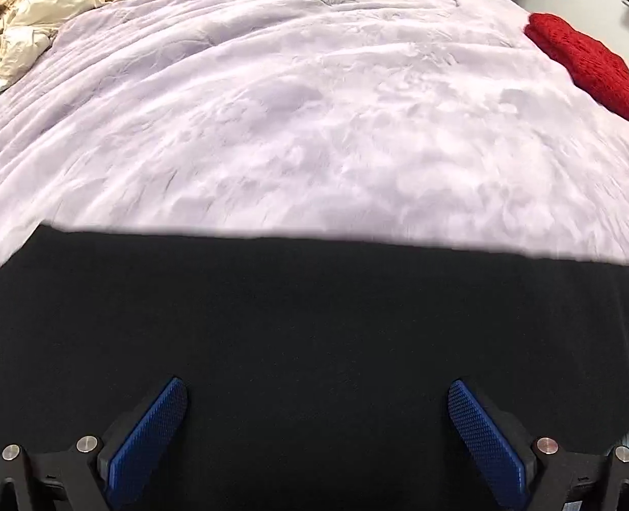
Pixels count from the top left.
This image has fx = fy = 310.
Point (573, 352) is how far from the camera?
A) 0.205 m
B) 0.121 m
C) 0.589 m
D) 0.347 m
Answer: B
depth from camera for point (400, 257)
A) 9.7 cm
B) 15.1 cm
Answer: B
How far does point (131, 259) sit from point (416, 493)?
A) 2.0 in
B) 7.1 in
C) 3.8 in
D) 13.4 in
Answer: B
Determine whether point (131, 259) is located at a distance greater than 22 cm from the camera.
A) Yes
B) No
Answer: B
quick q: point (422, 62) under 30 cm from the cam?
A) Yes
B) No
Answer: A
